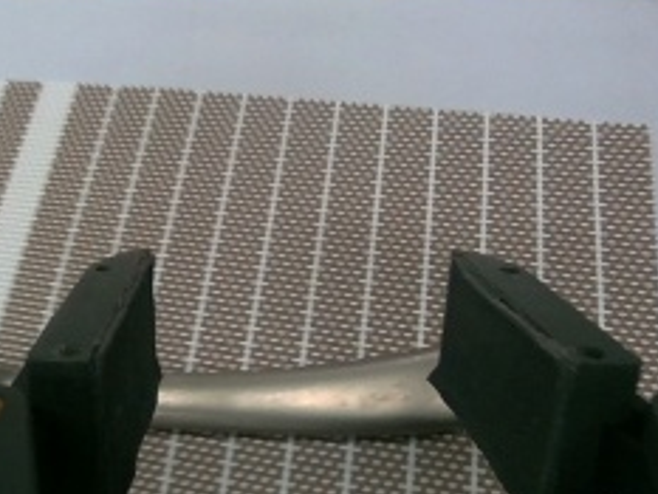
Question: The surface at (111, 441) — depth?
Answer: Roughly 0.07 metres from the viewpoint.

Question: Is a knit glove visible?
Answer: Nope.

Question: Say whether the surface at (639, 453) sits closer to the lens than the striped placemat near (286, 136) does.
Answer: Yep.

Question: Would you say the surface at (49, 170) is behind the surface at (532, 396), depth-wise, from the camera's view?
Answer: Yep.

